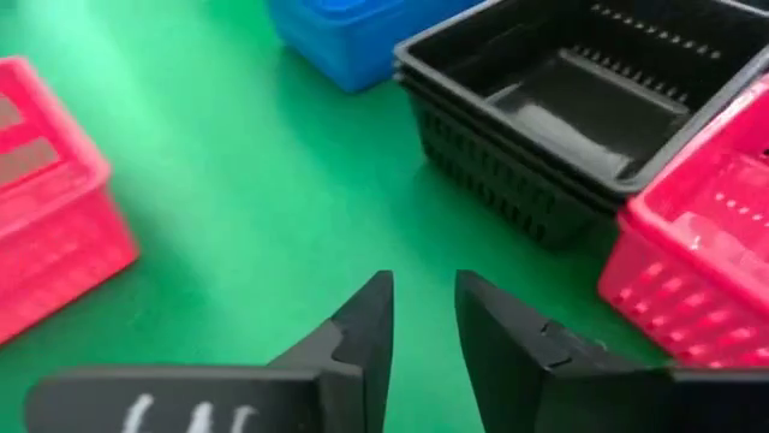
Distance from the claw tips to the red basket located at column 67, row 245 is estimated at 135 mm.
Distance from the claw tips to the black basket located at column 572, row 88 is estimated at 197 mm.
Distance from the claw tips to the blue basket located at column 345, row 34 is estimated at 156 mm.
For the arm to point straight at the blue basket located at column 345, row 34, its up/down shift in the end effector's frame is 76 mm up.
